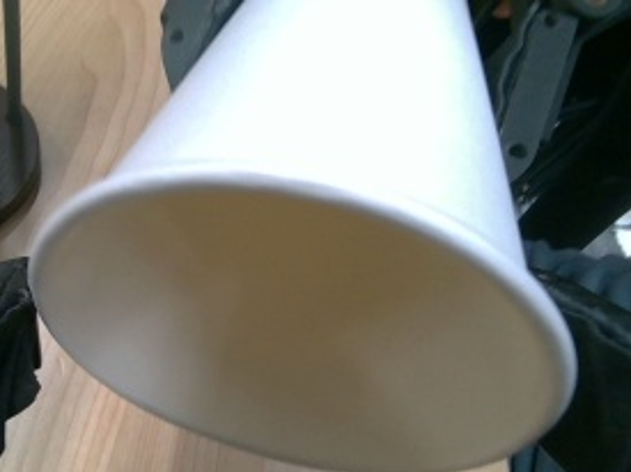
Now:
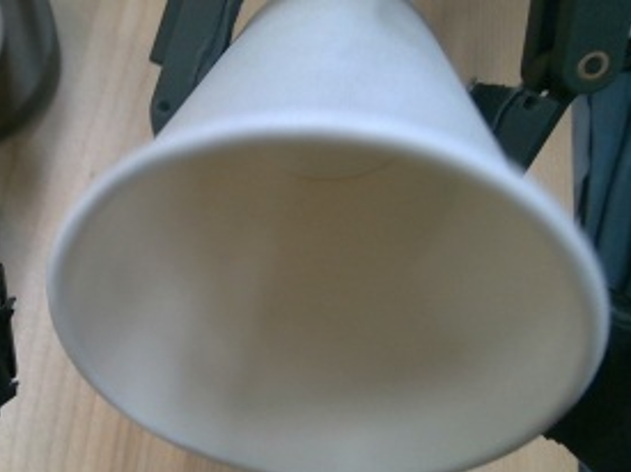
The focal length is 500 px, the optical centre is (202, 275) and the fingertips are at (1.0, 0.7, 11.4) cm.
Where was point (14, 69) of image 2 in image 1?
out of view
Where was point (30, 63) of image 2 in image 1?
[12, 178]
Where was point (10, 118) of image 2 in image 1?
out of view
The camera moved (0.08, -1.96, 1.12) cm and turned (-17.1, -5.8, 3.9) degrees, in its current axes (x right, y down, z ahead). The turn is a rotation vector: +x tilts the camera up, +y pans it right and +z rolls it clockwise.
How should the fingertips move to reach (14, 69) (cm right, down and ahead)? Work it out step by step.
Match in image 1: out of view, so can't triangulate
Estimated depth ≈ 20.4 cm
Right of the camera = (x - centre x) * depth / focal length = (14 - 202) * 20.4 / 500 = -7.7 cm
Down from the camera = (y - centre y) * depth / focal length = (69 - 275) * 20.4 / 500 = -8.4 cm
From the fingertips = (right, down, depth) - fingertips = (-7.7, -8.4, 20.4) - (1.0, 0.7, 11.4) = (-8.7, -9.1, 9.0) cm
Would closing now pinch that exact spot? no
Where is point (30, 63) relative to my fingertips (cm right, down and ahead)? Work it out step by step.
Match in image 1: (12, 178)
Lens distortion: small
Without the rotation = (12, 178) rotated by (17.1, 5.8, -3.9) degrees = (40, 28)
Parallax in y = 28 - 63 = -35 px
Pixels from centre = 28 - 275 = -247 px
Depth = (focal length * move down - pixels from centre * move ahead) / parallax = (500 * (-1.96) - (-247) * 1.12) / (-35) = (-980 - (-276.64)) / (-35) = -703.36 / (-35) = 20.1 cm
Right of the camera = (x - centre x) * depth / focal length = (30 - 202) * 20.1 / 500 = -6.9 cm
Down from the camera = (y - centre y) * depth / focal length = (63 - 275) * 20.1 / 500 = -8.5 cm
From the fingertips = (right, down, depth) - fingertips = (-6.9, -8.5, 20.1) - (1.0, 0.7, 11.4) = (-7.9, -9.2, 8.7) cm
Would closing now pinch that exact spot? no
